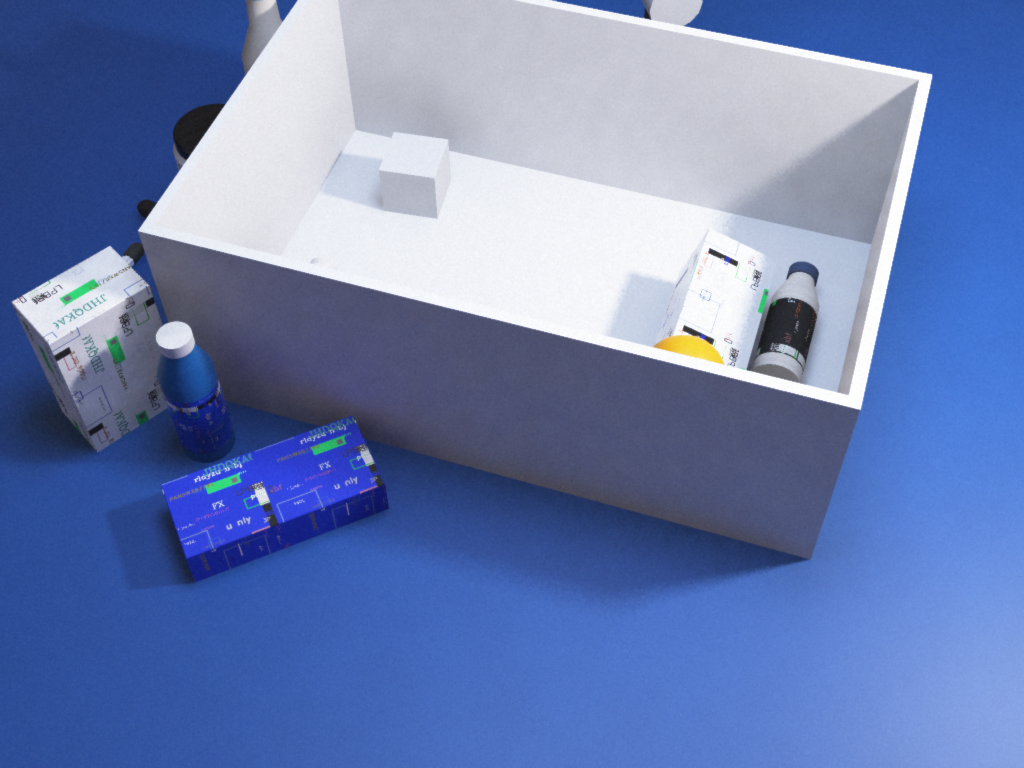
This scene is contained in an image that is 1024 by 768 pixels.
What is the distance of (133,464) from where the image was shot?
1230 mm

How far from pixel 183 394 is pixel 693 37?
0.576m

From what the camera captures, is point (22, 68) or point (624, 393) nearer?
point (624, 393)

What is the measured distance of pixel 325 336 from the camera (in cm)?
113.8

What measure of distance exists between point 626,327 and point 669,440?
0.249 metres

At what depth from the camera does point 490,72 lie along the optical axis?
137.2 cm

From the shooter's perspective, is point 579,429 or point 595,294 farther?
point 595,294

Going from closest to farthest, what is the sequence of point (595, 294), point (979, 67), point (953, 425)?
point (953, 425) < point (595, 294) < point (979, 67)

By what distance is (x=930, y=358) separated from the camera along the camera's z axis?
1.297 metres

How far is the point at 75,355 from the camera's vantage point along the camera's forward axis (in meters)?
1.142

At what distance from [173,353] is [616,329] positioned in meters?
0.438

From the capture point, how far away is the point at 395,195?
140.1cm

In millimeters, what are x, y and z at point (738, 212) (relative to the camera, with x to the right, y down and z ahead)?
(240, -182, 1411)

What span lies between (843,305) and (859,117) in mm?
188

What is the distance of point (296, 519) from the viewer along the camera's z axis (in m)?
1.148

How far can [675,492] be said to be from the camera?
1.149m

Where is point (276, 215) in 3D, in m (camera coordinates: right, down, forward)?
(-0.238, -0.171, 1.348)
